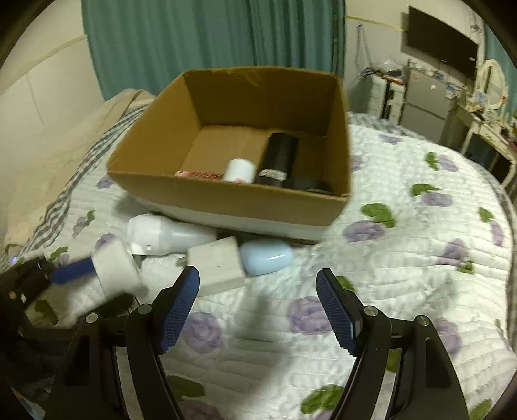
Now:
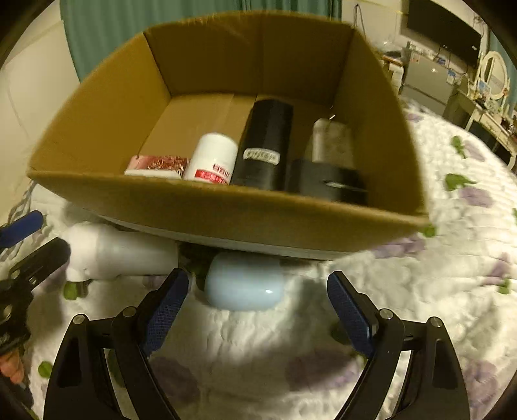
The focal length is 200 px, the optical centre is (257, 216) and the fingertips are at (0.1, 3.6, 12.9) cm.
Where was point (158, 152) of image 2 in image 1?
[196, 169]
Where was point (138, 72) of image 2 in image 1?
[179, 107]
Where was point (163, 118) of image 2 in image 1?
[196, 142]
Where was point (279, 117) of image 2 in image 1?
[286, 147]
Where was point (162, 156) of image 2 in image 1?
[200, 172]
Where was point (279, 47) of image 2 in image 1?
[285, 94]
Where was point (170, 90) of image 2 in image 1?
[201, 121]
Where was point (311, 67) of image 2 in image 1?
[309, 109]
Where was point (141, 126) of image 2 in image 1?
[181, 148]
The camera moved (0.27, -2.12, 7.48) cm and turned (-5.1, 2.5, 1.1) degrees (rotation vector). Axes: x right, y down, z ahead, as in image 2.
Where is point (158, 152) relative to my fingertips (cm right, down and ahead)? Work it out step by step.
Same point in image 1: (196, 169)
Lens distortion: too large to triangulate
Depth: about 18.0 cm
Right of the camera: about -10.2 cm
Down from the camera: about -6.6 cm
Offset = (right, down, depth) - fingertips = (-10.2, -6.6, 18.0) - (0.1, 3.6, 12.9) = (-10.3, -10.2, 5.1) cm
Between the fingers? no
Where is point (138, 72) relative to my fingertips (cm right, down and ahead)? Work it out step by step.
Same point in image 1: (179, 107)
Lens distortion: too large to triangulate
Depth: about 14.0 cm
Right of the camera: about -12.6 cm
Down from the camera: about -15.2 cm
Offset = (right, down, depth) - fingertips = (-12.6, -15.2, 14.0) - (0.1, 3.6, 12.9) = (-12.7, -18.8, 1.1) cm
Between the fingers? no
